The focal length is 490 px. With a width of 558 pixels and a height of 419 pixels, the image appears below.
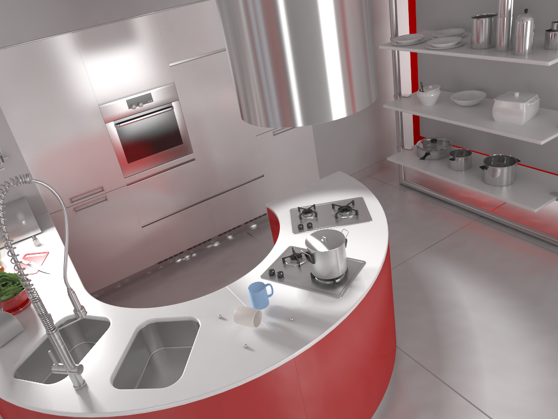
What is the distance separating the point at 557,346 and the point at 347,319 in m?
1.55

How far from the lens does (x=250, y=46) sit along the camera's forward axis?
192cm

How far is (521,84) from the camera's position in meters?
3.76

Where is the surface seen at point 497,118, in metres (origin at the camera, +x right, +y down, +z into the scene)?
(1.58, -0.66, 3.54)

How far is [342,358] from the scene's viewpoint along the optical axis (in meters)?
2.19

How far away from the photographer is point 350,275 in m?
2.34

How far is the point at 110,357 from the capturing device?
2.13 m

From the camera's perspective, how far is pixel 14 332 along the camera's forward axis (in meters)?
2.37

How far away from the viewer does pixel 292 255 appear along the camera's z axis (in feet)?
8.26

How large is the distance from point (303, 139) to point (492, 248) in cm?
191

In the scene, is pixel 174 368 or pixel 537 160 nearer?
pixel 174 368

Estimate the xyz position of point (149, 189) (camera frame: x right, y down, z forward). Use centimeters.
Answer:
(-105, -16, 398)

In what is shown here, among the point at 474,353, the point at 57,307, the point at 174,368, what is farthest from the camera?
the point at 474,353

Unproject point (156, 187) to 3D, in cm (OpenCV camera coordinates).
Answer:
(-100, -18, 400)

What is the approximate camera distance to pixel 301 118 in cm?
200

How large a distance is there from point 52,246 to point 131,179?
3.01 feet

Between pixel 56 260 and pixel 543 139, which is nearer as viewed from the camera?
pixel 56 260

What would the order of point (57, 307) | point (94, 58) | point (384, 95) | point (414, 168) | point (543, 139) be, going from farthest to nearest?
point (384, 95) > point (414, 168) > point (94, 58) > point (543, 139) > point (57, 307)

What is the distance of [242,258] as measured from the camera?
4248 mm

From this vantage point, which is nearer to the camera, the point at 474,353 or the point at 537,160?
the point at 474,353

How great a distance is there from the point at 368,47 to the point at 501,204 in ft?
9.32

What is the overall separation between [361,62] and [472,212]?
107 inches

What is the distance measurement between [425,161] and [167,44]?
7.82 ft
